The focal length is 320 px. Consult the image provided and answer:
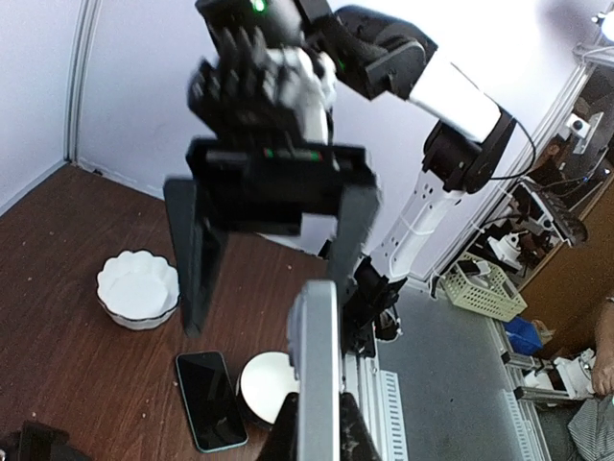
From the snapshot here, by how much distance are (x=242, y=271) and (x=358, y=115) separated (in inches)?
15.39

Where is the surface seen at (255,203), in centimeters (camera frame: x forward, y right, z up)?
(19.1, -3.6, 2.2)

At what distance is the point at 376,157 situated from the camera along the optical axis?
68.1cm

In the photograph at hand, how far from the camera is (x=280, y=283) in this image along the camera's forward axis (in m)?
0.633

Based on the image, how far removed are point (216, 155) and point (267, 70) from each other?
88 millimetres

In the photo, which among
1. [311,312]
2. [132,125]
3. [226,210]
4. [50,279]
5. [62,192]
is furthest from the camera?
[132,125]

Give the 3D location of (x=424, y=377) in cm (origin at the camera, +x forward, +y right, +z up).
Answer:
(58.4, 21.8, -27.7)

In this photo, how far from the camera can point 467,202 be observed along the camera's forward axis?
722mm

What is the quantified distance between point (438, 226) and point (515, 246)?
0.716 m

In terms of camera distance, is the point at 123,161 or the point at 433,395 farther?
the point at 123,161

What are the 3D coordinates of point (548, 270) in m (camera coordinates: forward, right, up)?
(2.471, 2.166, -0.285)

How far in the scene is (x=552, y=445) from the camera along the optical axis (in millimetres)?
546

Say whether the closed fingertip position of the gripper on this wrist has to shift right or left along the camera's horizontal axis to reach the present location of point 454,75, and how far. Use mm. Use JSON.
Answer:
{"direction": "right", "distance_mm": 129}

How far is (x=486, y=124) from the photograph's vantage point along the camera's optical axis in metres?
0.331

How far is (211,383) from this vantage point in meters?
0.408

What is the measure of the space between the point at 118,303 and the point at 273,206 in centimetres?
38.3

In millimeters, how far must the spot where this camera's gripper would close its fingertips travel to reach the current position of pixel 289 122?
98

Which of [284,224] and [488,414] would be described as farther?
[488,414]

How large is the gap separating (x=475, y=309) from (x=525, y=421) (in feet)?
1.153

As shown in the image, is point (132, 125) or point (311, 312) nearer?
point (311, 312)

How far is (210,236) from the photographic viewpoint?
0.595 ft

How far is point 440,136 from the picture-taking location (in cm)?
40.4

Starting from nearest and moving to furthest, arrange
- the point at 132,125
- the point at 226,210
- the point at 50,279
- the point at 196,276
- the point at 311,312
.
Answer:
the point at 311,312 → the point at 196,276 → the point at 226,210 → the point at 50,279 → the point at 132,125

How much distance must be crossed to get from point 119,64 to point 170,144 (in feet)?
0.735

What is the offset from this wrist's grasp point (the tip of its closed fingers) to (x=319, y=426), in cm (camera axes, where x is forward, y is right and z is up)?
(-3.5, 0.0, 1.5)

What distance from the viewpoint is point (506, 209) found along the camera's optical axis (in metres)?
0.700

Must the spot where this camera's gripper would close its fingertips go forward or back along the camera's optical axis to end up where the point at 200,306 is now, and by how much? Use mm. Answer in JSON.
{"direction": "forward", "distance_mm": 66}
